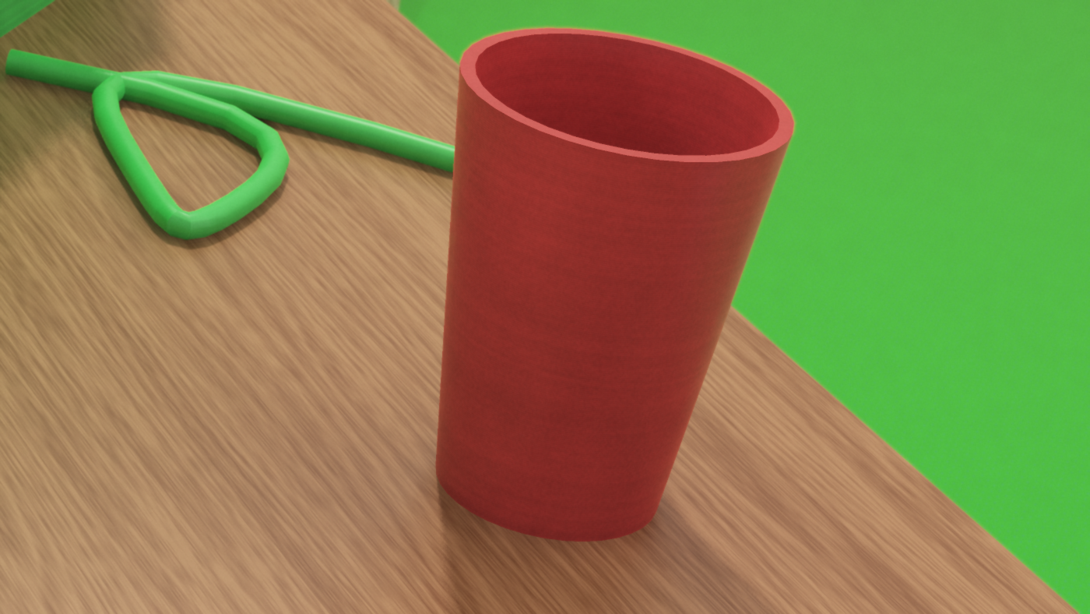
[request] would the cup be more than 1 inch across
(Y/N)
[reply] Y.
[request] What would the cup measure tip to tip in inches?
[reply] Around 4.0 inches.
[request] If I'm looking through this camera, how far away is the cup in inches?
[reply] Around 24.3 inches.
